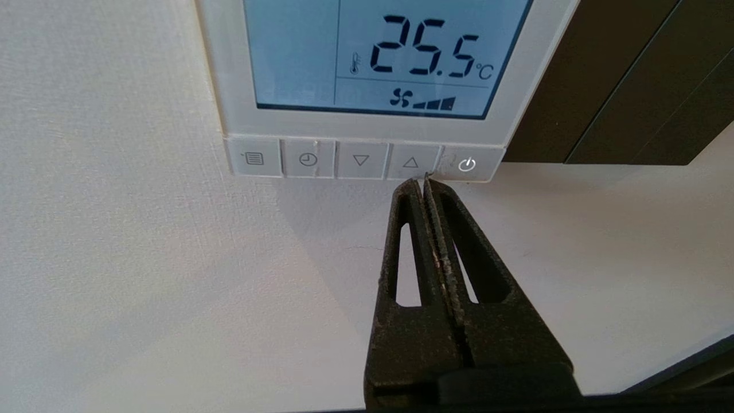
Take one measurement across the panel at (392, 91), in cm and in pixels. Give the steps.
True span ≈ 7.8 cm
Endpoints: (214, 91), (534, 91)
Span in the image = 534 − 214 = 320 px
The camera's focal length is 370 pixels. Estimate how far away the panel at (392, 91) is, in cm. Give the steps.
Depth = focal length × true span / span in the image = 370 × 7.8 / 320 = 9.0 cm
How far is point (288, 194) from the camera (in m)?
0.141
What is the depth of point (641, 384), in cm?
40.2
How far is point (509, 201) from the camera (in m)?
0.158
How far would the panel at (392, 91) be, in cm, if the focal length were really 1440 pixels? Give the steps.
Depth = focal length × true span / span in the image = 1440 × 7.8 / 320 = 35.1 cm
